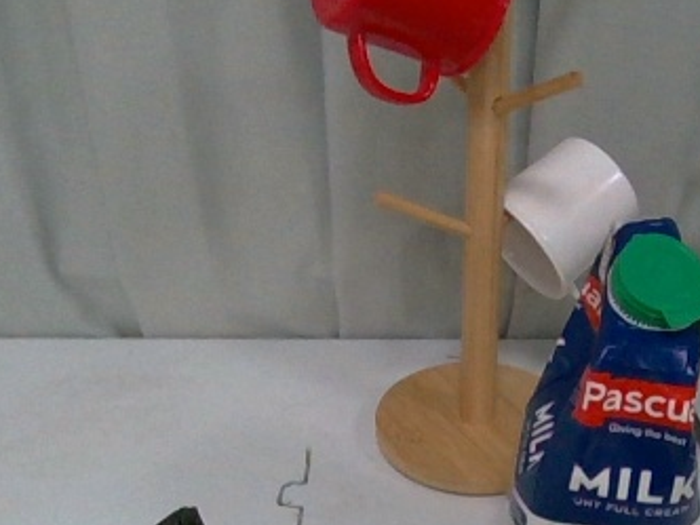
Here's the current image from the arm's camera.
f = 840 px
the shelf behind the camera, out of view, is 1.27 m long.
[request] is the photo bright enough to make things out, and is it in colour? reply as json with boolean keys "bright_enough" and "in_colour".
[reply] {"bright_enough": true, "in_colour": true}
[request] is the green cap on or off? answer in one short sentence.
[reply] the green cap is on.
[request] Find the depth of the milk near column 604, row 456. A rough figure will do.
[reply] About 11 in from the camera.
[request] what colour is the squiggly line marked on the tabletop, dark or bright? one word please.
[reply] dark
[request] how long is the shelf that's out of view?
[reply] 1.27 m
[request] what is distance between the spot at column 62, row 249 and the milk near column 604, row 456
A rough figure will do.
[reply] approx 17 in
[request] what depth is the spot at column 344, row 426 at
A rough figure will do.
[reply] About 21 in.
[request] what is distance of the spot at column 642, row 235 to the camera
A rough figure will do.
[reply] Approximately 11 in.
